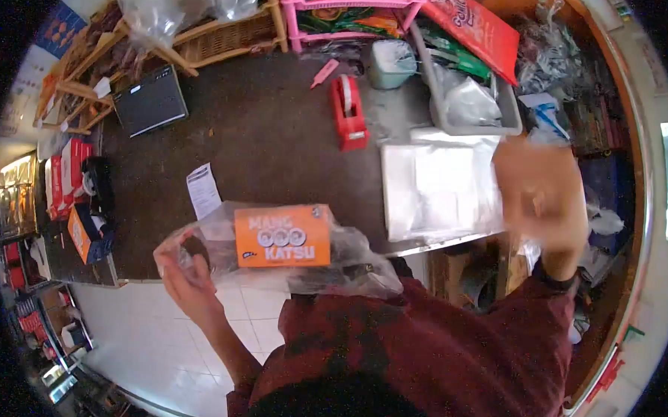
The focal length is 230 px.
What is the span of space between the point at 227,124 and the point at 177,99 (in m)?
0.162

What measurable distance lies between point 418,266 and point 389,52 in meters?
1.364

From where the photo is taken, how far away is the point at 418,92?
522 mm

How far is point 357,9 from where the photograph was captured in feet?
1.330

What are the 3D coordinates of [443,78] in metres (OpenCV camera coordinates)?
(0.259, -0.313, 0.438)

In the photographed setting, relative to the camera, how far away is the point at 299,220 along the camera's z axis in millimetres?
408

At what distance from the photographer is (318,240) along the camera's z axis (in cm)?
40.6

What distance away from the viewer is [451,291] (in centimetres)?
125.1

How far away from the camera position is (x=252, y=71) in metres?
0.504

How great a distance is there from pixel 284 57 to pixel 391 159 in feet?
1.271

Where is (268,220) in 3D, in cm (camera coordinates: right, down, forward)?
(-11.9, 2.2, 40.6)

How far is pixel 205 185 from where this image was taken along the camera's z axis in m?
0.505

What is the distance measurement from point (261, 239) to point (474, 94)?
58.4 cm

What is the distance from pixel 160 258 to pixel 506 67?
0.832m

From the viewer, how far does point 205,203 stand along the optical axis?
498 millimetres

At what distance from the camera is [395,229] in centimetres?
52.1

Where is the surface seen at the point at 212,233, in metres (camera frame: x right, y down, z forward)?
(-0.303, 0.061, 0.511)
